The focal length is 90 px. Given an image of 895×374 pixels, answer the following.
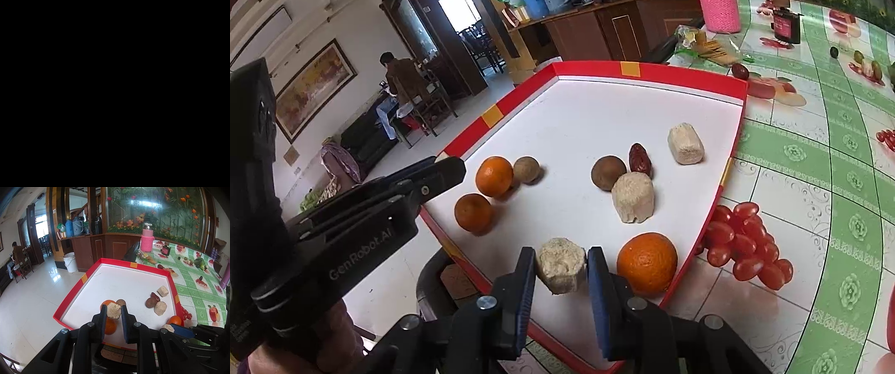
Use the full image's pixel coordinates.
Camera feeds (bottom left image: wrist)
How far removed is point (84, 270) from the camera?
1.692 meters

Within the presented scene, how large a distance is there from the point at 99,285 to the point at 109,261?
4.59 inches

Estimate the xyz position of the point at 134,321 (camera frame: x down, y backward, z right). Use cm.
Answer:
(3.8, -8.5, 2.2)

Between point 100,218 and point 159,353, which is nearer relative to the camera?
point 159,353

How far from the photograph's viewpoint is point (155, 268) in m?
0.284

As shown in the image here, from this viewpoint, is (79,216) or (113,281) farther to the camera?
(79,216)

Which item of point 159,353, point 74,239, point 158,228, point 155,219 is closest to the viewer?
point 159,353

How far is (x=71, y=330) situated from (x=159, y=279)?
0.298 metres

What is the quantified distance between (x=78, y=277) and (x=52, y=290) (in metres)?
0.550

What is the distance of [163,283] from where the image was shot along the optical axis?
26.2cm

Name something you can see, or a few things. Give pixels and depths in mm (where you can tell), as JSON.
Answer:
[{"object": "purple bottle", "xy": [225, 280]}, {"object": "beige crumbly chunk", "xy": [113, 312], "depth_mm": 114}, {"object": "red-rimmed white tray", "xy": [92, 270], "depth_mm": 271}, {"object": "pink-sleeved bottle", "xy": [147, 239], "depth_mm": 454}, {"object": "small dark jar", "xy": [166, 250], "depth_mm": 463}]

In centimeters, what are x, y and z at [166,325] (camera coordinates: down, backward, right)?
(7.4, -12.7, 9.5)

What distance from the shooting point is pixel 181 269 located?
1.153 feet

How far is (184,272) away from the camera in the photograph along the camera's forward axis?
0.334 m

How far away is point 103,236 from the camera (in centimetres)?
130.4

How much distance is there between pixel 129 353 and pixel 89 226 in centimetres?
159.9

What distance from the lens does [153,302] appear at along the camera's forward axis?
0.180 meters

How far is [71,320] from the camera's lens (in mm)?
160
